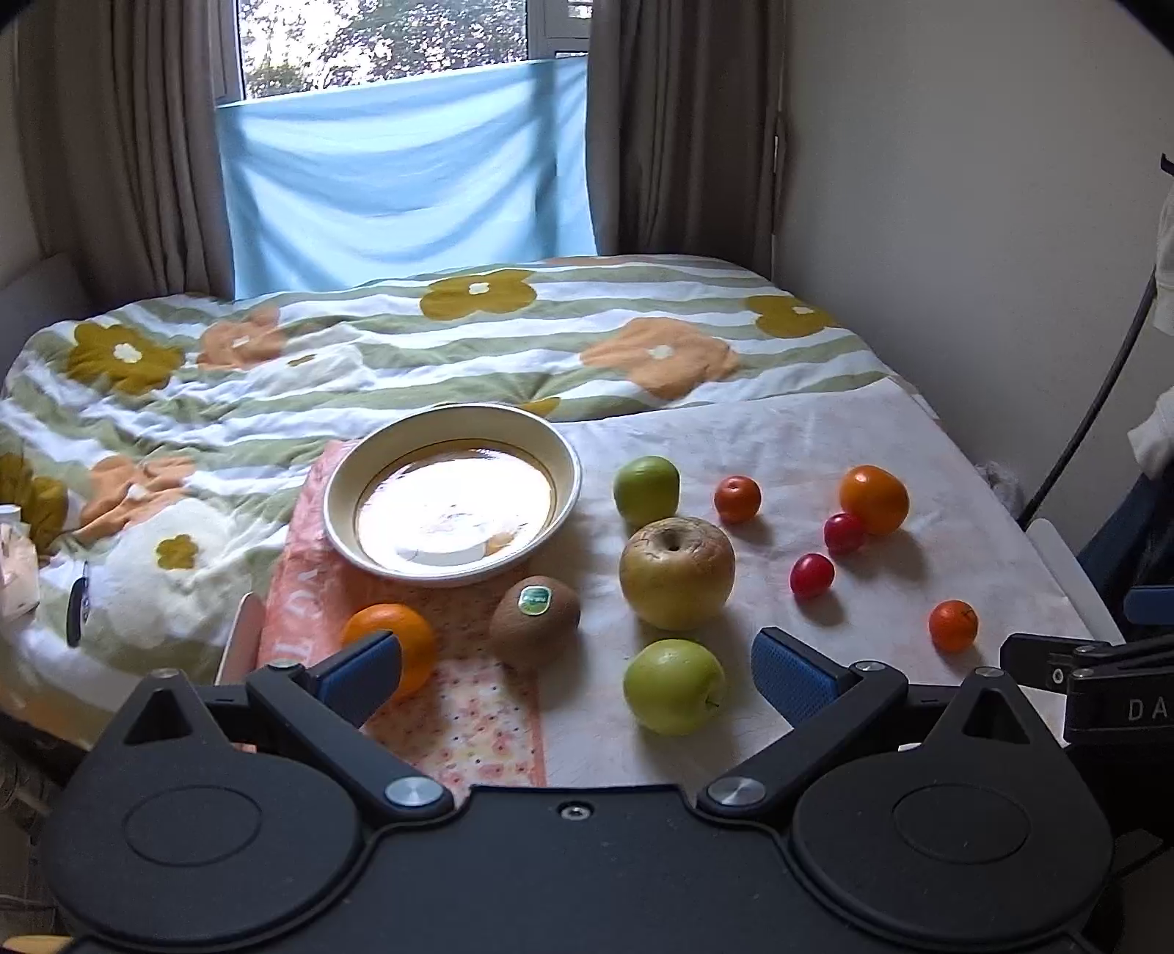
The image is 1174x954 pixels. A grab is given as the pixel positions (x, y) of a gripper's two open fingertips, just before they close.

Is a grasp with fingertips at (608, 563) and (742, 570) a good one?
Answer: Yes

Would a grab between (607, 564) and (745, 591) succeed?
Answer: Yes

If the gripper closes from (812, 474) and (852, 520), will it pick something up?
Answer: No

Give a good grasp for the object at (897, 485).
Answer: [[827, 479], [897, 550]]

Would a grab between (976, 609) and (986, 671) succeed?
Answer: No

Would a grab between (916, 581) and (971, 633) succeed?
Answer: No

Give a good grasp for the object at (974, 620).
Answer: [[919, 606], [975, 659]]

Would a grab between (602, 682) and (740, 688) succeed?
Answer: Yes

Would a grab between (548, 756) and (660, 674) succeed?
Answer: No

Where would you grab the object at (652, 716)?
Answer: [[606, 680], [736, 715]]

